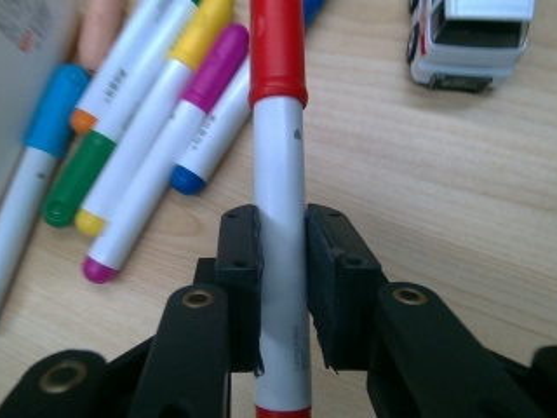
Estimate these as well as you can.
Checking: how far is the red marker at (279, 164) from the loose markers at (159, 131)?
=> Straight line: 8.8 centimeters.
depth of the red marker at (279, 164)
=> It's roughly 10.6 centimeters from the lens.
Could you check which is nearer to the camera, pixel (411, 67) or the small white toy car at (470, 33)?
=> Pretty sure it's the small white toy car at (470, 33).
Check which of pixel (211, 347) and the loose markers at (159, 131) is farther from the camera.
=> The loose markers at (159, 131), by depth.
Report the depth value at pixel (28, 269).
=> About 17.1 centimeters from the camera.
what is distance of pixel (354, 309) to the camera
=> Maybe 7.8 centimeters.
